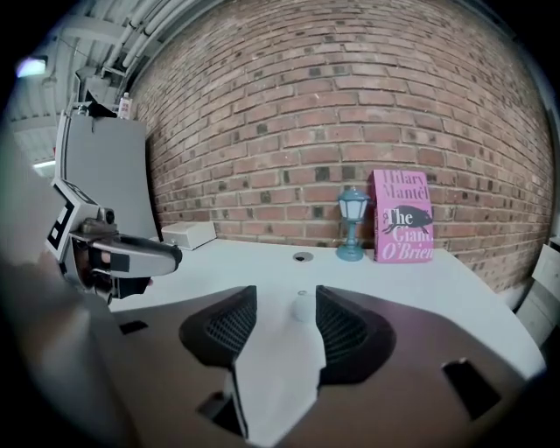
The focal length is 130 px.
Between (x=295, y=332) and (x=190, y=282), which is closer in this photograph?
(x=295, y=332)

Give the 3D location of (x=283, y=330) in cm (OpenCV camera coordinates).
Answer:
(0.1, 15.7, 16.3)

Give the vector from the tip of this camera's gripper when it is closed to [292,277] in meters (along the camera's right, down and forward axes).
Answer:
(0.028, 0.069, 0.176)

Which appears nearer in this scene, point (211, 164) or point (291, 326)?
point (291, 326)

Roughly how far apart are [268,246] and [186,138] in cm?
63.8

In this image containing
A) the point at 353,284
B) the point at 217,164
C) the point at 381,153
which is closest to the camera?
the point at 353,284

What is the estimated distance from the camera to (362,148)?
1.031ft

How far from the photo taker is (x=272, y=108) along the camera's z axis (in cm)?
35.2

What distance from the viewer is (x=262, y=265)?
0.341 m

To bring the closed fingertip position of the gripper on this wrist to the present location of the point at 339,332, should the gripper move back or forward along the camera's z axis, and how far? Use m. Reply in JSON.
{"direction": "back", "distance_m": 0.048}

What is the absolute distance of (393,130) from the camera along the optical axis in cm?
26.8

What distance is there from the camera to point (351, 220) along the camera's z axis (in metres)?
0.298

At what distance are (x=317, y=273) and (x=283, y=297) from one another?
0.327ft

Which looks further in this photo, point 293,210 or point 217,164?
point 217,164

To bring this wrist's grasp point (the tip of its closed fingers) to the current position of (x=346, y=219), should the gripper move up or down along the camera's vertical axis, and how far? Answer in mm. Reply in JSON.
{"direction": "up", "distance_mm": 64}

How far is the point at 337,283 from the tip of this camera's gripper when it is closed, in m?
0.198

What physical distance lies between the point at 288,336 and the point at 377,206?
0.335 meters

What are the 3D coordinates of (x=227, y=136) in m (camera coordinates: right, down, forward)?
(-0.213, -0.332, 0.425)

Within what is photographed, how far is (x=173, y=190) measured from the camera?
0.601m

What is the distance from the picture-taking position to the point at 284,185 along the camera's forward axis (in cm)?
41.7

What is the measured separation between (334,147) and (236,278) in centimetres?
44.0

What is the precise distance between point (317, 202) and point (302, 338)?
1.133 feet

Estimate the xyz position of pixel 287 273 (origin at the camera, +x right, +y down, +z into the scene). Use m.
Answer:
(0.010, 0.118, 0.300)

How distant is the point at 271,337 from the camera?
0.502ft

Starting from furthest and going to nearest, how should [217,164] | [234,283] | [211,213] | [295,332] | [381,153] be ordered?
[211,213] → [217,164] → [381,153] → [234,283] → [295,332]

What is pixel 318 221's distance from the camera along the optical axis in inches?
16.27

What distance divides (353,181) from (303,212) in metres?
0.181
